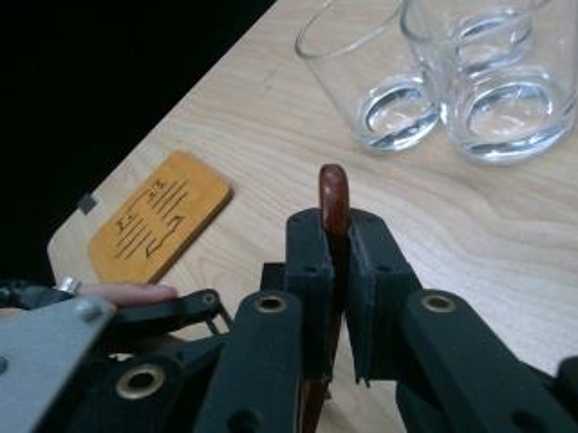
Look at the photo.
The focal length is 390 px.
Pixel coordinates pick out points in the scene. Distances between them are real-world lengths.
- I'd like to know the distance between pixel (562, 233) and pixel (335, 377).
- 125 millimetres
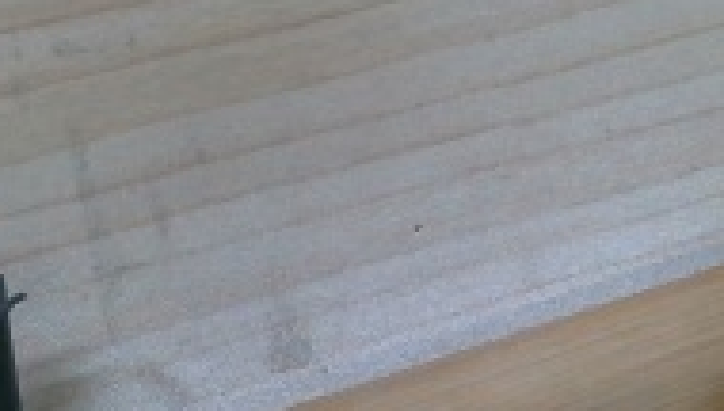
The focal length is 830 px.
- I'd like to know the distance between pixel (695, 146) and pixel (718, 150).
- 3 millimetres
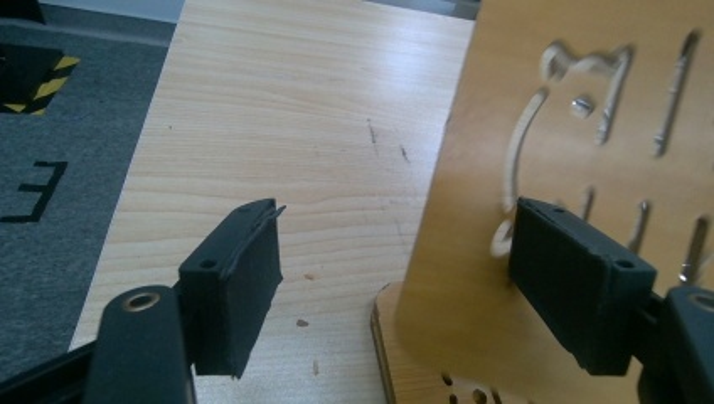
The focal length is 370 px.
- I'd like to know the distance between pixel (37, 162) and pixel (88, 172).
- 122 millimetres
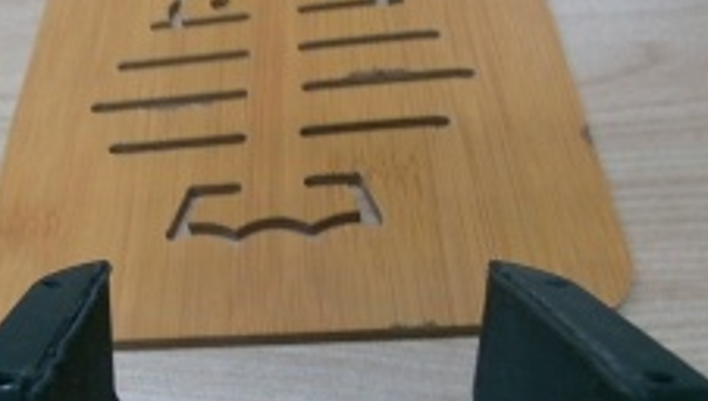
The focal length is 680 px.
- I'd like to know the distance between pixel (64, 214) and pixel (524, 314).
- 112 millimetres
